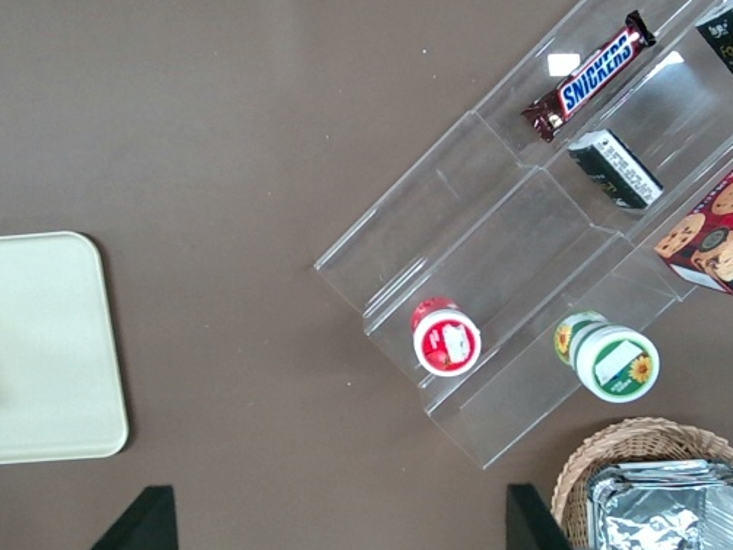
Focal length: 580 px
What's the range from the camera to the spot at (86, 212) (cm)? No need to be exact.
Answer:
61cm
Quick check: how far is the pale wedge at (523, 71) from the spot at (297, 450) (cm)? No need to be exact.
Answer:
I can't find the pale wedge in this picture.
Can the camera see the tray right now?
Answer:
yes
